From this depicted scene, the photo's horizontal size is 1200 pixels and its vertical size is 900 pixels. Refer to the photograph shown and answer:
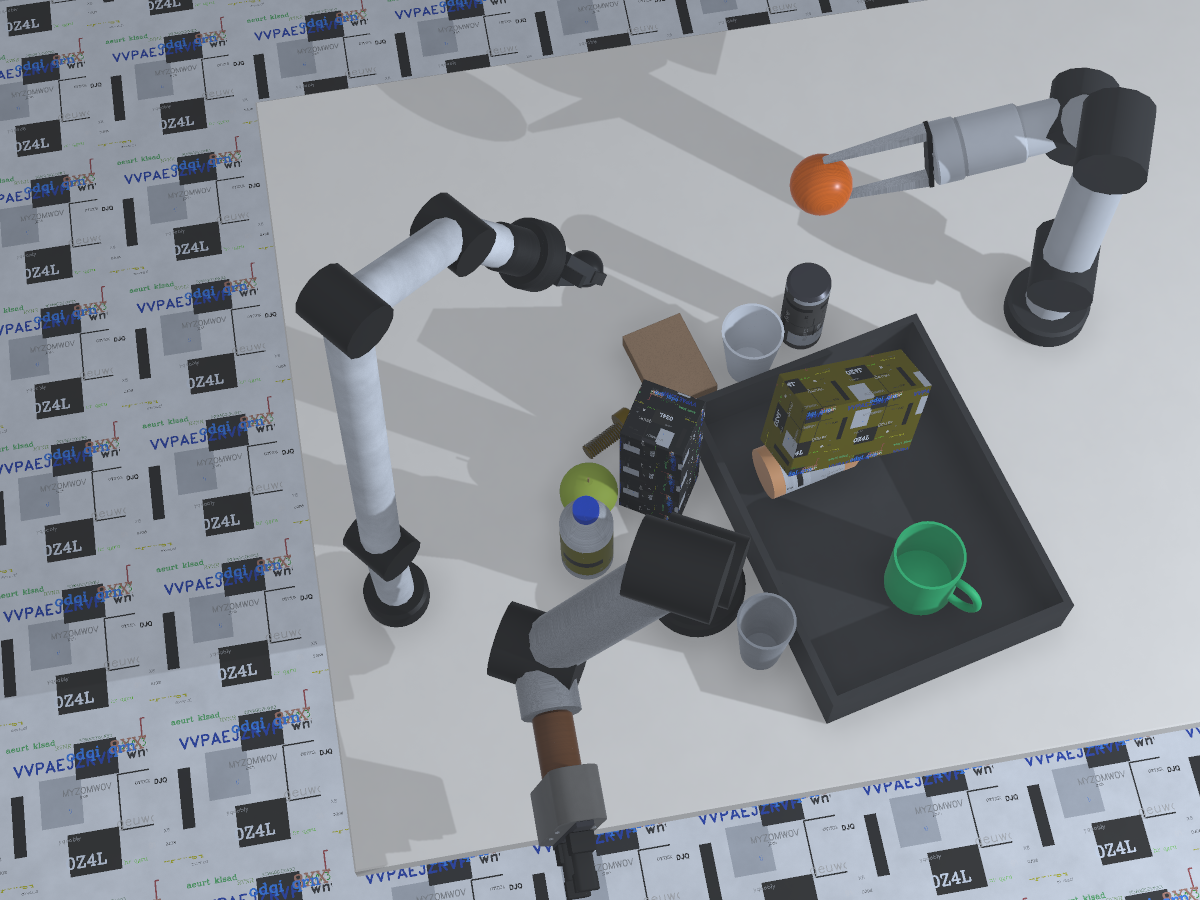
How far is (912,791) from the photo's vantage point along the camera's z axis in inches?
119.53

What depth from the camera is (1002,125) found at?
2.272 metres

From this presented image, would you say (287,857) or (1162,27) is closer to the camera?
(1162,27)

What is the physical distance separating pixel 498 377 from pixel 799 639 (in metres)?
0.503

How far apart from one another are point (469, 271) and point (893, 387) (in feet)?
1.855

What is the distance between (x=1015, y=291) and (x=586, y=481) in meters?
0.587

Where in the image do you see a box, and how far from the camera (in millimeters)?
[844,412], 2237 millimeters

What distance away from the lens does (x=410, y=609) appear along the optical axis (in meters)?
2.300

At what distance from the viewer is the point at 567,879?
6.902ft

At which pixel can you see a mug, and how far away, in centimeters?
(928, 570), 234.5 centimeters

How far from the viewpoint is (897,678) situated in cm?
222.3

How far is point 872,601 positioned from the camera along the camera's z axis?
233.4 centimetres

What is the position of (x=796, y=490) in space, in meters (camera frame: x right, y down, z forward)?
(0.234, 0.048, 2.389)

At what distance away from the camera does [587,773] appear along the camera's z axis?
2060 millimetres

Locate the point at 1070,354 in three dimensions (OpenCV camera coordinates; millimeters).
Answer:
(578, -117, 2461)

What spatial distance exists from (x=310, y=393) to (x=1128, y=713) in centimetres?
103.8

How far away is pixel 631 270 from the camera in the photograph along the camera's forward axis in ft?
8.235

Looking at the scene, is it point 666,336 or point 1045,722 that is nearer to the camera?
point 1045,722
